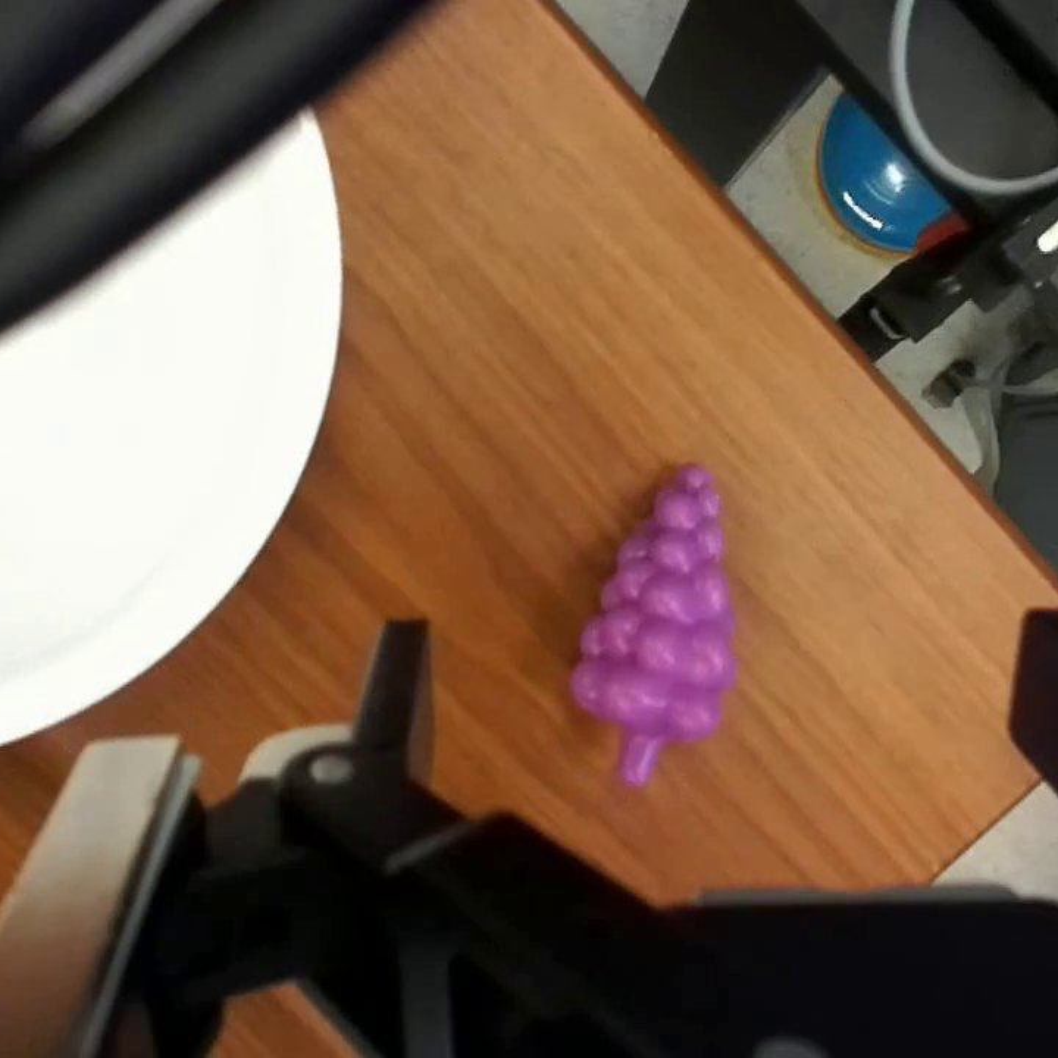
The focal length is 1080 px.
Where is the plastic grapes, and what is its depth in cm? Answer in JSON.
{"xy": [663, 632], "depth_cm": 27.7}
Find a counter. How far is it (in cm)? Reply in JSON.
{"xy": [497, 338], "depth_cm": 30.1}
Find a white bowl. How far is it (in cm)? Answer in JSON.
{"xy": [100, 513], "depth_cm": 28.2}
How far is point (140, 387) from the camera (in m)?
0.286
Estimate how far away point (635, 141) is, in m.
0.299
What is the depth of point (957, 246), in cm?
37.0
